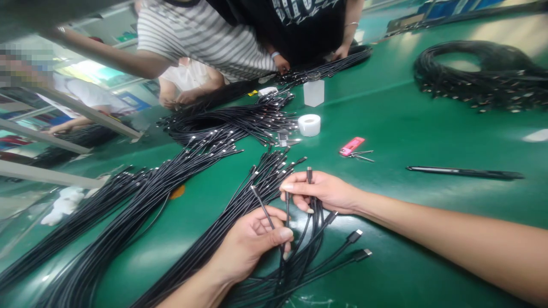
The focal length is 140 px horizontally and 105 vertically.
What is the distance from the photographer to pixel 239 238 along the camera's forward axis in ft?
0.624

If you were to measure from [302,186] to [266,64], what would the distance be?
912 mm

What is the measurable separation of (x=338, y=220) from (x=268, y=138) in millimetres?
322

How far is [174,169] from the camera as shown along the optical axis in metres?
0.389

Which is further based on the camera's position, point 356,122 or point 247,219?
point 356,122

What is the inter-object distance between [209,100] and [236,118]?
385 mm

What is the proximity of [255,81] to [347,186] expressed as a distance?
91.7 cm

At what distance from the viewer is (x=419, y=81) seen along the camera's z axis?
1.572 feet

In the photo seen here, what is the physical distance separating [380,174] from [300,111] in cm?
36.9

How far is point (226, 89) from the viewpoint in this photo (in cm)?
79.4

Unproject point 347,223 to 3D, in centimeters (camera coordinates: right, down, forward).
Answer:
(12.3, 15.5, 23.4)

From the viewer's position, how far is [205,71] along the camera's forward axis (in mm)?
847

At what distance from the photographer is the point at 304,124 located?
1.251 feet

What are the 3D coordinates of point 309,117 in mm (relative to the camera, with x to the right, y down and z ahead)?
(92, -138, 375)

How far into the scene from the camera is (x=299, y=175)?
0.252m

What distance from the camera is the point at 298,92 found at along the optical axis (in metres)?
0.635

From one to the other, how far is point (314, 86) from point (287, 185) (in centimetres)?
43.8

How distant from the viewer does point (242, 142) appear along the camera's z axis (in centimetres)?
45.3

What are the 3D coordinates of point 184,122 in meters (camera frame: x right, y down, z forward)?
(-0.370, -0.176, 0.547)
